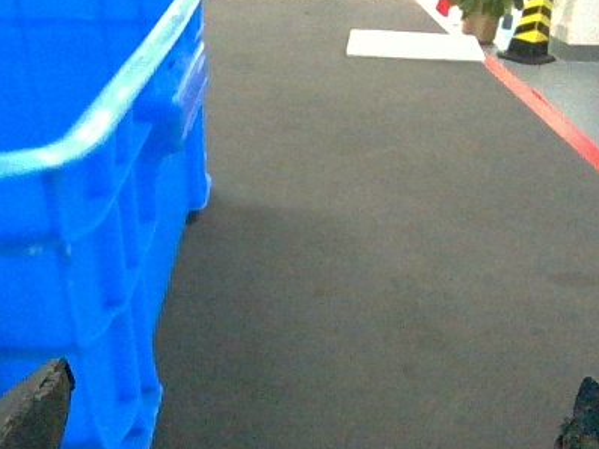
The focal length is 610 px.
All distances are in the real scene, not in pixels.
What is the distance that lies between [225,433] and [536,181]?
16.41 inches

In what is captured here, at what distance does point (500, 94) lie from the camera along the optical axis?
83.8 centimetres

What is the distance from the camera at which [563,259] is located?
466 mm

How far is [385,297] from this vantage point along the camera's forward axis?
40.5cm

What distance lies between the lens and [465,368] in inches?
13.84

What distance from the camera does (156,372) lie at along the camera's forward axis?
329mm

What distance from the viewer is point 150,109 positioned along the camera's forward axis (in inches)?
10.27

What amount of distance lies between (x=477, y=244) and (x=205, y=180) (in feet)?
0.72

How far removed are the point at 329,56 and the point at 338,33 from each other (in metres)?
0.17

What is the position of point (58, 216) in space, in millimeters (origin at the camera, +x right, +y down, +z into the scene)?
(-73, -3, 177)

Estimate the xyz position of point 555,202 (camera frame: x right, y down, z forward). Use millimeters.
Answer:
(224, -19, 551)

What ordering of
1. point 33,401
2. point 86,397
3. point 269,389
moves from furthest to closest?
point 269,389 > point 86,397 > point 33,401

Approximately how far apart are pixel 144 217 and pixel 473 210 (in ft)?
1.07

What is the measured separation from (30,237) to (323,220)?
1.080 feet

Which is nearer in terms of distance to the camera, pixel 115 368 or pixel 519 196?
pixel 115 368

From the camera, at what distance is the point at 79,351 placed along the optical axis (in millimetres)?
211

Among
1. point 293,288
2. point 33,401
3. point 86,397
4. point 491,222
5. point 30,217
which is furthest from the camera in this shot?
point 491,222

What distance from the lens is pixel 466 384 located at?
0.34 metres

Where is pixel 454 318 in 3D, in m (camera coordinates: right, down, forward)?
(0.098, 0.060, 0.391)

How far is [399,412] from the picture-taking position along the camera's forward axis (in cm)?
31.8

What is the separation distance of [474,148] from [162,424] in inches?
18.78

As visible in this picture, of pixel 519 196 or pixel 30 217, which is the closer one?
pixel 30 217

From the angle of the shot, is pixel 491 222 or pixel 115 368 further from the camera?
pixel 491 222
